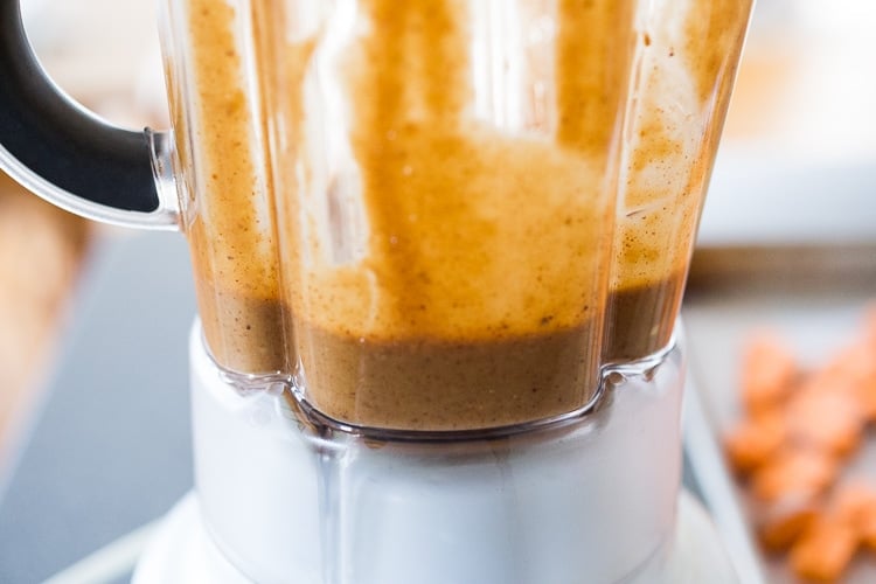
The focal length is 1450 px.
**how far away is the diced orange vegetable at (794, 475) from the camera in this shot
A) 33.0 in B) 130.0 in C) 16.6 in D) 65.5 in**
C)

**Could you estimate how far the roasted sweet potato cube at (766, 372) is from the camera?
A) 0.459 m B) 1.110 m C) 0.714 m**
A)

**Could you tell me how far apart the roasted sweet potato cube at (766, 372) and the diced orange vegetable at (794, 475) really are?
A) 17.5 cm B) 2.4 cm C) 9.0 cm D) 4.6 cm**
D)

